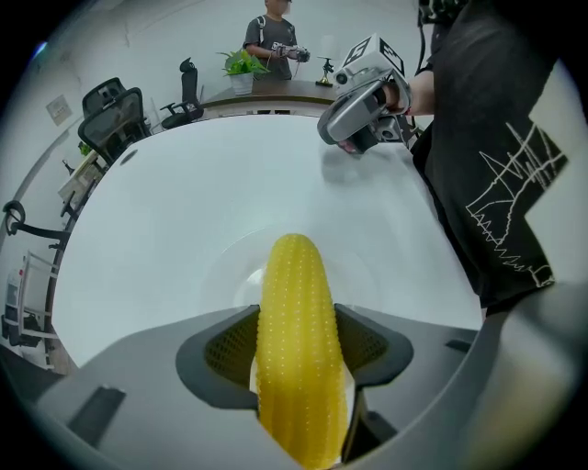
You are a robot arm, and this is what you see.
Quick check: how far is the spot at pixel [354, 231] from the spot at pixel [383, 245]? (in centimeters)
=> ~4.0 cm
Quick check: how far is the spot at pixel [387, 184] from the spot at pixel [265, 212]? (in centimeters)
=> ~20.5 cm
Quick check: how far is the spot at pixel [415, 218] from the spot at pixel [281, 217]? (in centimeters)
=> ~20.6 cm
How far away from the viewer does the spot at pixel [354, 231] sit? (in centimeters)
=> Looks like 15.3 cm.
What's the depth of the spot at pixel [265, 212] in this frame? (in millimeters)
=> Its depth is about 154 mm.
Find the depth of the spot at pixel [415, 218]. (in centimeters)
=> Looks like 17.9 cm.
